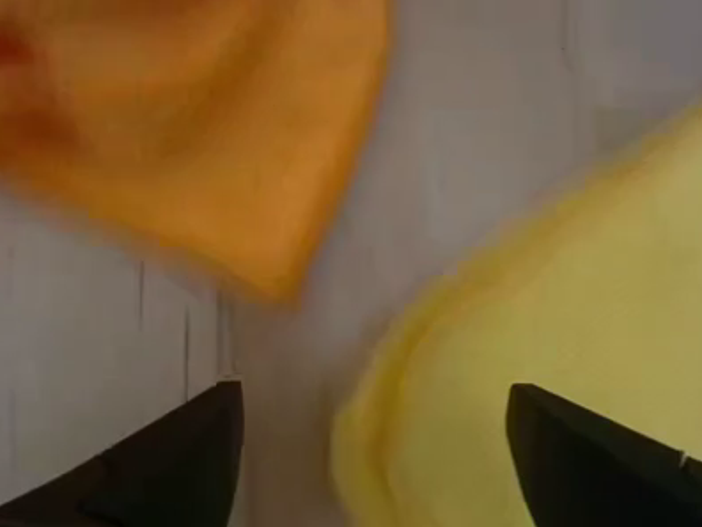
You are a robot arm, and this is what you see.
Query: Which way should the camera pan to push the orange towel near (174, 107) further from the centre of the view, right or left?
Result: right
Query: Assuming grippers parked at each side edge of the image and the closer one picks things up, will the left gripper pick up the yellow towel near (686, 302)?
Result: no
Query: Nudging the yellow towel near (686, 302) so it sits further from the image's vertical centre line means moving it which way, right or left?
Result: right
